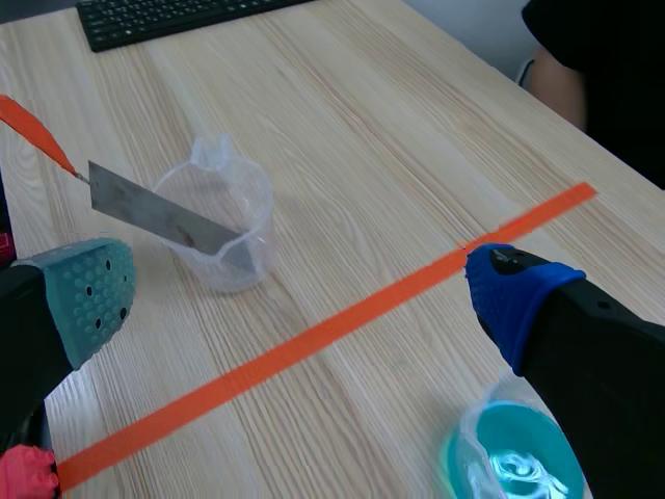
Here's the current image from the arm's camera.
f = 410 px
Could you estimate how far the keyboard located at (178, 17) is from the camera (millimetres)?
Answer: Roughly 592 mm from the viewpoint.
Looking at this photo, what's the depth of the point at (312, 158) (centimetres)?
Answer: 45.1 cm from the camera.
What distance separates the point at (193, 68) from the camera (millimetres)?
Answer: Looks like 543 mm.
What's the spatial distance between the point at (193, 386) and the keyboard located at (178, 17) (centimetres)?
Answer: It's about 54.2 cm.
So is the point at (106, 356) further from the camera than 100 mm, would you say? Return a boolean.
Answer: true
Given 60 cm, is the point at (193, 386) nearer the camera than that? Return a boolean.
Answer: true
